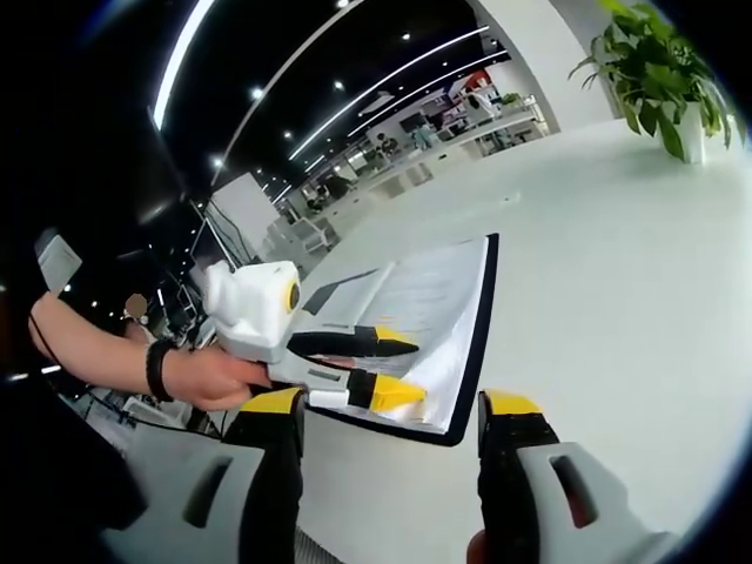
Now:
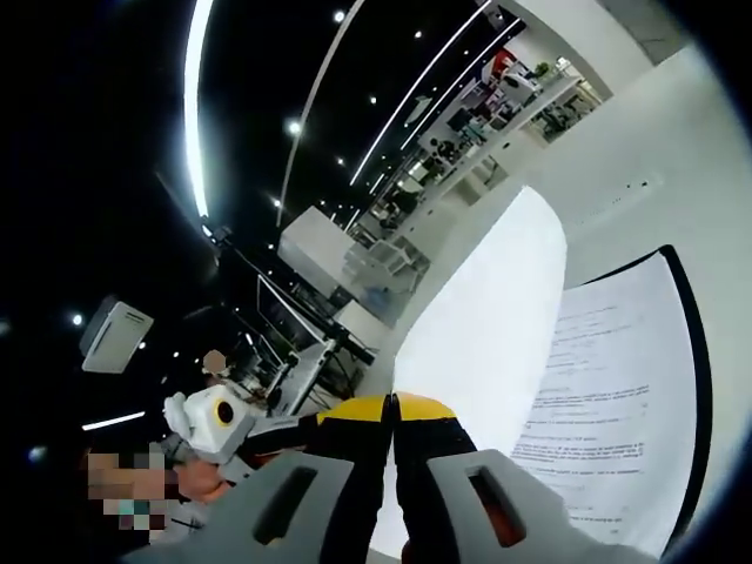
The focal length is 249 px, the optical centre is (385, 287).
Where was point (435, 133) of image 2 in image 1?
[385, 128]
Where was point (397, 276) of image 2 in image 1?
[312, 255]
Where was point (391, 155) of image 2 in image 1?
[337, 140]
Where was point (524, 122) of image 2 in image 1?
[468, 140]
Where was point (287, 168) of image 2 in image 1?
[236, 130]
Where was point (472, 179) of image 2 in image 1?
[403, 178]
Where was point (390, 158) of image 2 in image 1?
[335, 142]
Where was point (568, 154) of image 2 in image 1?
[473, 173]
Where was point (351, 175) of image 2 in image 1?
[293, 150]
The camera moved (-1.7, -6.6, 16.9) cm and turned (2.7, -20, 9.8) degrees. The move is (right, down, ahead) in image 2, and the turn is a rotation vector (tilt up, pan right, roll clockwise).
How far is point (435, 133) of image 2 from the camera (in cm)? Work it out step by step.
Same point in image 1: (385, 128)
Lens distortion: too large to triangulate
Estimated depth ≈ 456.8 cm
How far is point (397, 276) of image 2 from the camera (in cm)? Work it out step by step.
Same point in image 1: (312, 255)
Lens distortion: small
Corrected for the turn = (312, 255) rotated by (-2.7, 20, -9.8) degrees = (397, 273)
Parallax in y = 273 - 276 = -3 px, too small to triangulate
Estimated depth ≈ 364.3 cm
